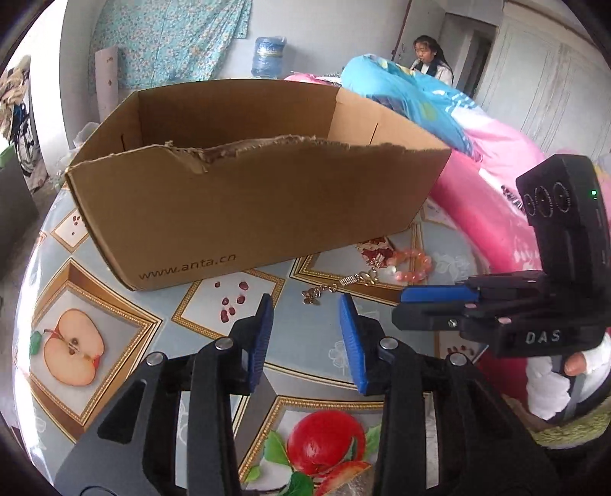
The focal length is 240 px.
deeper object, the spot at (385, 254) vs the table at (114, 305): the spot at (385, 254)
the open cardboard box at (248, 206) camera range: 14 centimetres
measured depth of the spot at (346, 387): 14 centimetres
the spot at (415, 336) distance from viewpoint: 18 centimetres
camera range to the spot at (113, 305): 14 centimetres
